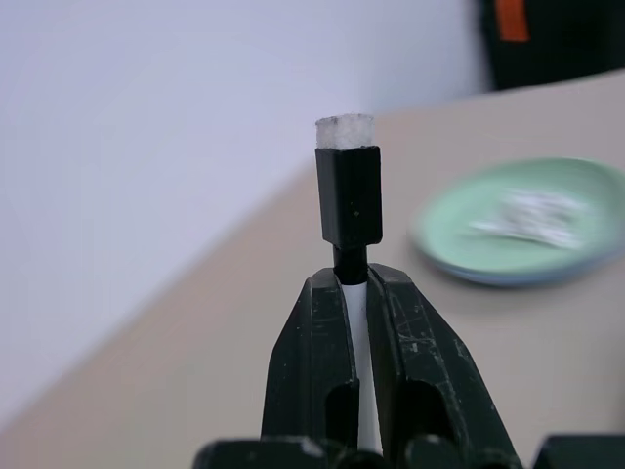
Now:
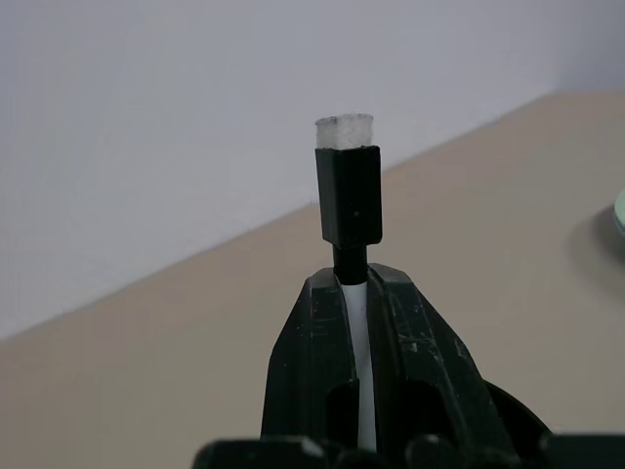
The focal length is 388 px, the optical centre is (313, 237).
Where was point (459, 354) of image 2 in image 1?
on the gripper
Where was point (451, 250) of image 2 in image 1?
hidden
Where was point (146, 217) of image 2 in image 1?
[22, 341]
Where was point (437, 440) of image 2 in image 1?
on the gripper
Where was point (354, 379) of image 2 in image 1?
on the gripper
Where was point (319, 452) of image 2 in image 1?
on the gripper
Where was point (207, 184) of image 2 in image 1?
[83, 284]
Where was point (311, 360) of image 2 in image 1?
on the gripper
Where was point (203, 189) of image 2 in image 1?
[80, 290]
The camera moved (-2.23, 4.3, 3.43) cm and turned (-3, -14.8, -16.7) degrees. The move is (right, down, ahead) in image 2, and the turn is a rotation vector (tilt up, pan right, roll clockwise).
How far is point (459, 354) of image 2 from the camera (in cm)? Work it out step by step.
In image 1: it moves with the camera, so can't triangulate
Depth ≈ 6.5 cm
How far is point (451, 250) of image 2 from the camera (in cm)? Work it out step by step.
In image 1: hidden, so can't triangulate
Depth ≈ 41.7 cm
